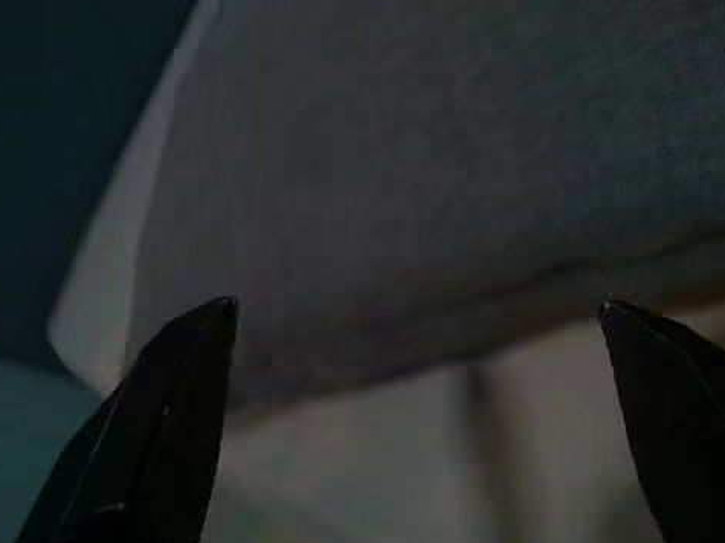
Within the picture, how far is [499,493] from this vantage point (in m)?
0.173

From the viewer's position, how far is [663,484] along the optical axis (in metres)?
0.092

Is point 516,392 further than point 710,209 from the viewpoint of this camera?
Yes

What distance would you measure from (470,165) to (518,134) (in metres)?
0.014

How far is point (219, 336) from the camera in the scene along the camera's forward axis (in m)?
0.100

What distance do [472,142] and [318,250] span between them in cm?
6.3

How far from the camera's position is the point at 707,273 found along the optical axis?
0.379ft

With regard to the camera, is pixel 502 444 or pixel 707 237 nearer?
pixel 707 237

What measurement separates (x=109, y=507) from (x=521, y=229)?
9.9 cm

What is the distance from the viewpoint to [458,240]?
150 millimetres

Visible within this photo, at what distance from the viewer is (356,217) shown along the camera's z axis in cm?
17.2

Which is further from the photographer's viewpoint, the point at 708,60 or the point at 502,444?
the point at 502,444

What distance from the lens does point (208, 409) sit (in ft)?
0.313

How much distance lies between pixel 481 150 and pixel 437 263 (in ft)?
0.105

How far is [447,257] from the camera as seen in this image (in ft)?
0.508

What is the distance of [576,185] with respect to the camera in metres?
0.125

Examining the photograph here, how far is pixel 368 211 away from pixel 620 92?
0.073 meters

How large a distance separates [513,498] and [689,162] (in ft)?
0.334

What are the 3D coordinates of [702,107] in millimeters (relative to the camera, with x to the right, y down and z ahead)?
(61, -29, 108)

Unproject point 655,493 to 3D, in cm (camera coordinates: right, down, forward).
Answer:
(4.4, 3.4, 9.5)

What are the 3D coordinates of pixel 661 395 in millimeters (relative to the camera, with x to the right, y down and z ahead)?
(44, 18, 90)
